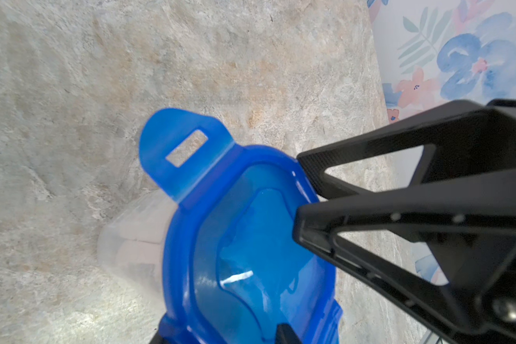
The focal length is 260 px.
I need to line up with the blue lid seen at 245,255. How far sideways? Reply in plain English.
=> Roughly 0.3 in right for the blue lid seen at 245,255.
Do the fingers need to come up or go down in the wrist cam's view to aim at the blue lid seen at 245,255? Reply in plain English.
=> Up in the wrist-cam view.
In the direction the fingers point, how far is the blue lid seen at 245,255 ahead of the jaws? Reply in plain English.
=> That'd be 0.7 in.
